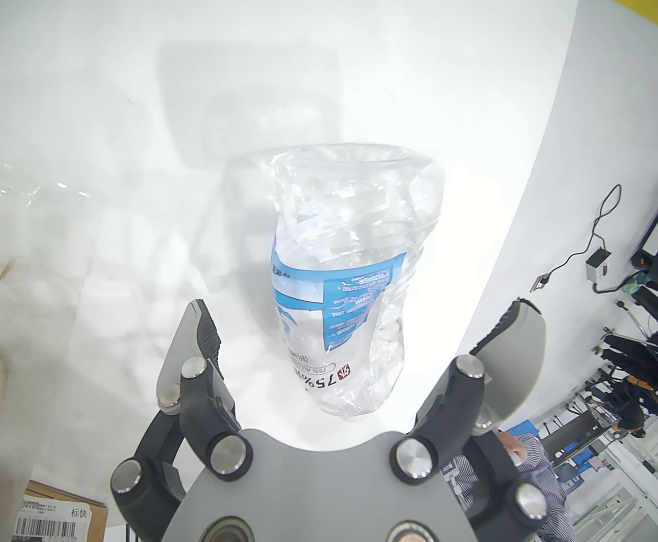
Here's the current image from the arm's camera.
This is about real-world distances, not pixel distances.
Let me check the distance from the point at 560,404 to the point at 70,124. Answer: 4.529 m
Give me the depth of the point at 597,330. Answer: 2.079 m
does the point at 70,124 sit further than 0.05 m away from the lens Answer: yes
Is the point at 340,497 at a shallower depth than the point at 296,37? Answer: yes
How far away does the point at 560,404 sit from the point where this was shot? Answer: 2.946 m
